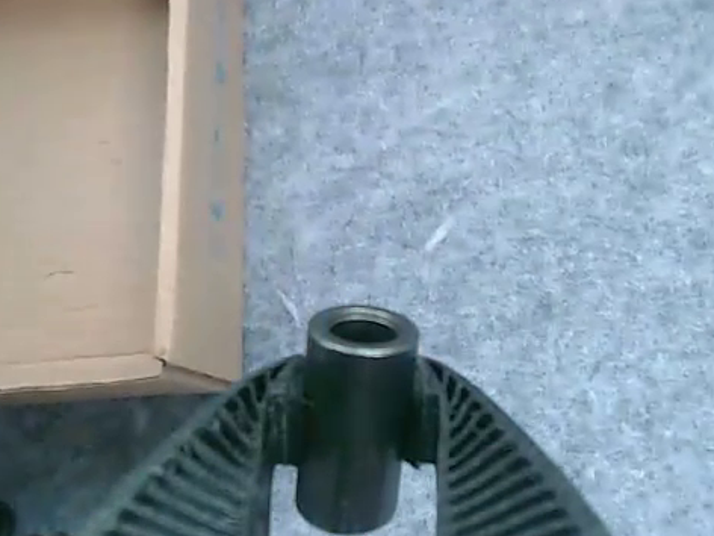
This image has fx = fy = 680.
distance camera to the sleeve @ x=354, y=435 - 11.6 centimeters.
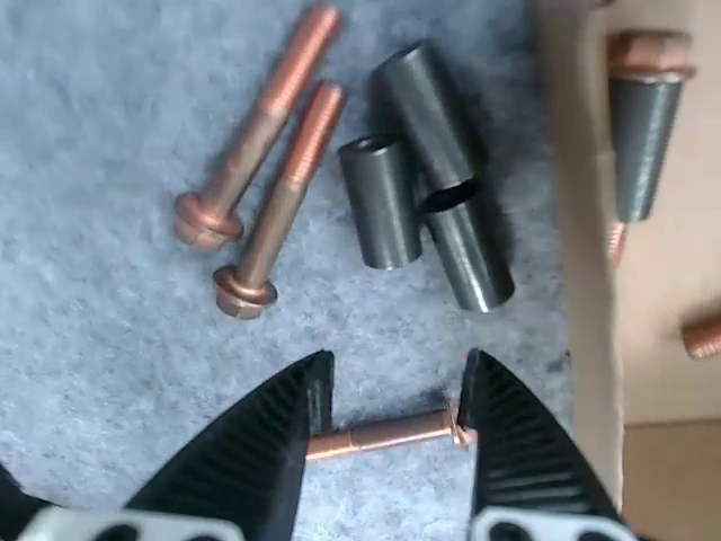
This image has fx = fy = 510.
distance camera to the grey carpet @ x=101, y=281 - 17.0 centimeters.
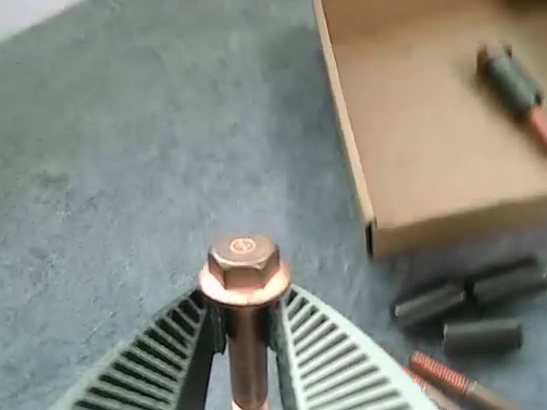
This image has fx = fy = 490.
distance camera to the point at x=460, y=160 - 28.3 centimeters.
